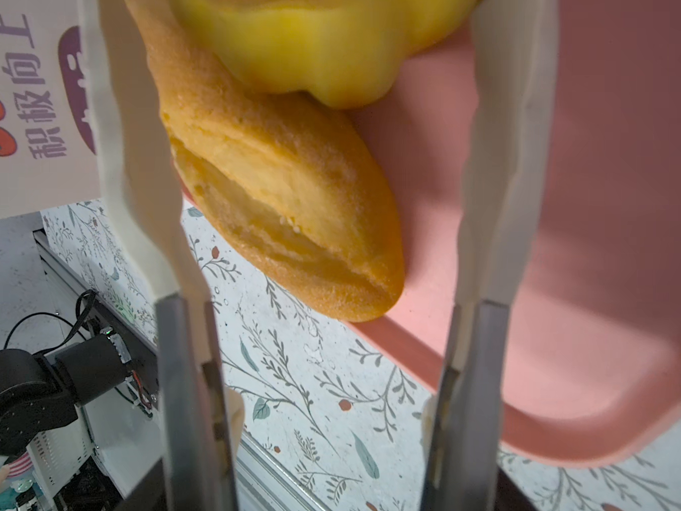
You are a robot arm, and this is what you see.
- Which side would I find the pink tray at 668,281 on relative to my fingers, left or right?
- I'd say right.
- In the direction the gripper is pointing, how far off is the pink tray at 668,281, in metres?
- 0.020 metres forward.
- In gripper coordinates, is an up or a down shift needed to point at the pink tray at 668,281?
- Move the gripper up.
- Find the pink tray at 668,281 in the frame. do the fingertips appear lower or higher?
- The fingertips are lower in the frame.
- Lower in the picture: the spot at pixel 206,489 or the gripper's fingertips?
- The spot at pixel 206,489 is lower in the picture.
